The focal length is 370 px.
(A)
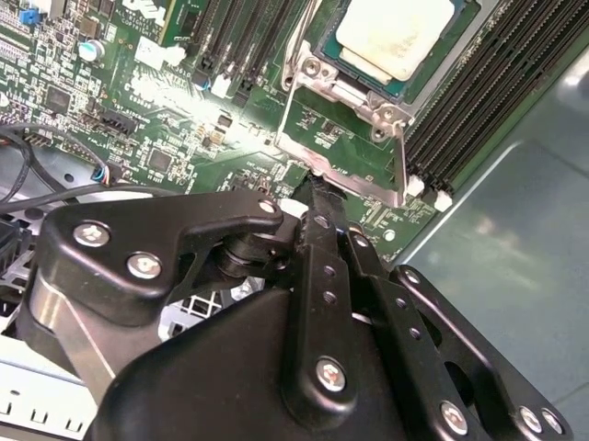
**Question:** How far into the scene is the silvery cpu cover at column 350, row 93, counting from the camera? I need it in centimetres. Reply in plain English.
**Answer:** From where the picture was taken, the silvery cpu cover at column 350, row 93 is about 18.4 centimeters away.

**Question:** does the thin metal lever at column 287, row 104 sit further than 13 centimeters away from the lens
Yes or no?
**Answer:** yes

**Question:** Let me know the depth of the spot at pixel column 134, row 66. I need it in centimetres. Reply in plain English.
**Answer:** The depth of the spot at pixel column 134, row 66 is 18.0 centimeters.

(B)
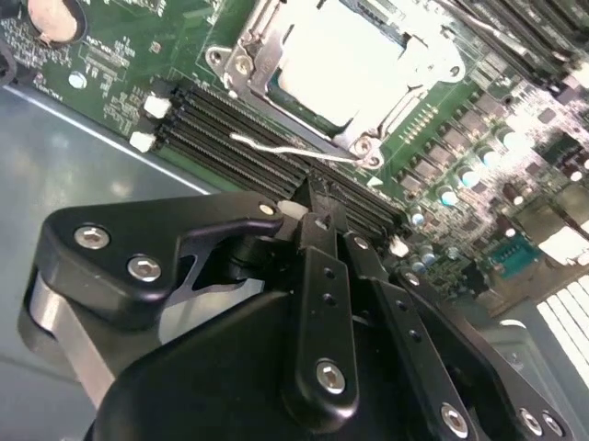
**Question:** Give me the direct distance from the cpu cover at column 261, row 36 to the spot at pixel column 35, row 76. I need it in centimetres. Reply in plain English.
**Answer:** The vector from the cpu cover at column 261, row 36 to the spot at pixel column 35, row 76 has a length of 11.3 centimeters.

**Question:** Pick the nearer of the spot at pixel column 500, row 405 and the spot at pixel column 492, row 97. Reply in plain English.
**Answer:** Checking the spot at pixel column 500, row 405 against the spot at pixel column 492, row 97, the one with less depth is the spot at pixel column 500, row 405.

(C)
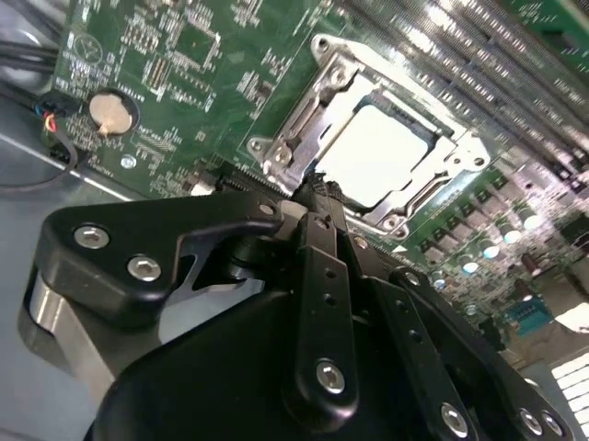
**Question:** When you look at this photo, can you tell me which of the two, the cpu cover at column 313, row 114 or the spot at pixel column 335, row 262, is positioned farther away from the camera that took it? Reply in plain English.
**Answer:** In this photo, of the cpu cover at column 313, row 114 and the spot at pixel column 335, row 262, the more distant one is the cpu cover at column 313, row 114.

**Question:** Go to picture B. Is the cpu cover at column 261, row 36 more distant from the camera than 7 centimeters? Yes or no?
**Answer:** yes

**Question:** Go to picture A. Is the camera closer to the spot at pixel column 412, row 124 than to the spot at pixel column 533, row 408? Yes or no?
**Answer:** no

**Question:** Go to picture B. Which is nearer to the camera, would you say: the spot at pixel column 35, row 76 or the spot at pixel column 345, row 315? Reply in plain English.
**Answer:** Between the spot at pixel column 345, row 315 and the spot at pixel column 35, row 76, the nearer to the camera turns out to be the spot at pixel column 345, row 315.

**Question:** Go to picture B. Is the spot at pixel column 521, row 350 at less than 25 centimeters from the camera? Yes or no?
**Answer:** yes

